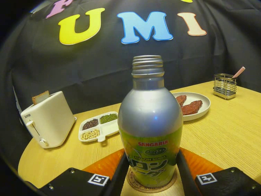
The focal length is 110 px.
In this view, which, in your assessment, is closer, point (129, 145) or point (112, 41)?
point (129, 145)

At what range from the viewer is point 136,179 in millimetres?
132

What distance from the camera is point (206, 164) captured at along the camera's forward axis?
0.073 meters

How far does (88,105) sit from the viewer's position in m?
0.557

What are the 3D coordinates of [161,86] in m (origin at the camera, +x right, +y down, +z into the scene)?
(0.026, -0.012, 0.092)

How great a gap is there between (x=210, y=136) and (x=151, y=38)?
57.8cm

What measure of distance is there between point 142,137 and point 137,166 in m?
0.052

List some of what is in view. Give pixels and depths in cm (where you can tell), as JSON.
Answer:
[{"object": "white divided tray", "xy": [100, 126], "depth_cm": 32.0}, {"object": "white plate", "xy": [204, 108]}, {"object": "orange mat", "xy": [202, 164], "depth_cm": 7.5}, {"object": "bottle", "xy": [150, 121], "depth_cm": 8.0}, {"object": "wire holder", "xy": [224, 86]}, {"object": "round brown coaster", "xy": [151, 190], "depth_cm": 10.9}]

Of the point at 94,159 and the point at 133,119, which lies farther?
the point at 94,159

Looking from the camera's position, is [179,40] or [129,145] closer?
[129,145]

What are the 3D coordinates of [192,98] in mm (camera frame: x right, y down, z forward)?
(224, -1, 370)

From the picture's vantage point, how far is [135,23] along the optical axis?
0.486m

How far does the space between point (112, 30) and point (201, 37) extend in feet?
1.848

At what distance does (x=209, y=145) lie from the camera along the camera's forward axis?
16.3 cm

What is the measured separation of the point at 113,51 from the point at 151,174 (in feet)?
1.828

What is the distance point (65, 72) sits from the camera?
495 millimetres

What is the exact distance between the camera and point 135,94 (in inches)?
3.65

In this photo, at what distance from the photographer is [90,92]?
1.784ft
